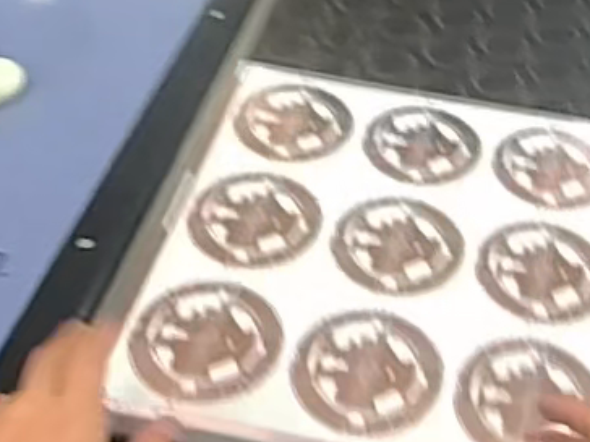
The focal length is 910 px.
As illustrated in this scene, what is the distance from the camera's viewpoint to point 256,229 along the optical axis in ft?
2.049

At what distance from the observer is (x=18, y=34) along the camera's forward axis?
0.786 metres

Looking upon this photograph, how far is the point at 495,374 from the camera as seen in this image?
0.540 meters

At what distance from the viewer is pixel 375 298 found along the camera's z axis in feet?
1.908

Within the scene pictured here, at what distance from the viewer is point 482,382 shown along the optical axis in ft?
1.759

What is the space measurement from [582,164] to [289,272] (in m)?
0.243

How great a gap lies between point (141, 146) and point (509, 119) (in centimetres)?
28.1

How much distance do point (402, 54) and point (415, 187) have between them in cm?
16.1

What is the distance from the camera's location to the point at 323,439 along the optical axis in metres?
0.513

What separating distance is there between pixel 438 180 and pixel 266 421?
0.234m

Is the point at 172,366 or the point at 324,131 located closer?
the point at 172,366

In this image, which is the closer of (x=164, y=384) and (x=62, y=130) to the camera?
(x=164, y=384)

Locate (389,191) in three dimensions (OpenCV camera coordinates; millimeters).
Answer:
(69, -21, 650)

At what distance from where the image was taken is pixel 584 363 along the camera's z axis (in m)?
0.545

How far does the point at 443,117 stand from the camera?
0.699 meters

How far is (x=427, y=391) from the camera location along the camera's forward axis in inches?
21.02

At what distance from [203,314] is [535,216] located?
24.3 cm

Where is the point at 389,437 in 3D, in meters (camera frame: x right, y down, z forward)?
(0.054, 0.124, 0.513)

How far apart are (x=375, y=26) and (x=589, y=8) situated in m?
0.200

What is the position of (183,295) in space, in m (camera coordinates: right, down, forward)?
(-0.068, 0.047, 0.584)

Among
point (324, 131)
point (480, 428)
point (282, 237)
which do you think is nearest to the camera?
point (480, 428)

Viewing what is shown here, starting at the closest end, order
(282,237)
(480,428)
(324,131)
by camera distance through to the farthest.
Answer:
(480,428) < (282,237) < (324,131)
